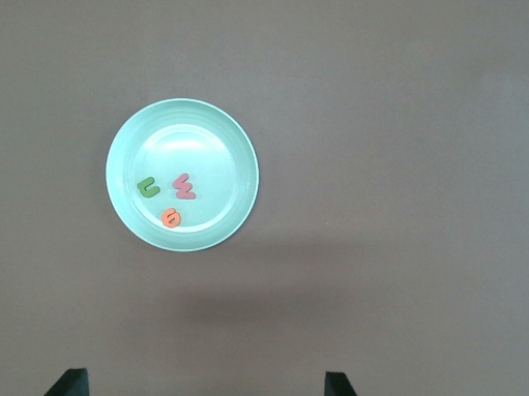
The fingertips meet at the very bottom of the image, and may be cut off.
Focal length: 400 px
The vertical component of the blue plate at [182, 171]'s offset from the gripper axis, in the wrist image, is 100 mm up.
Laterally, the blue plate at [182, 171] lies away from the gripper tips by 58 mm to the left.
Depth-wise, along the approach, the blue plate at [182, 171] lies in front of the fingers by 392 mm.
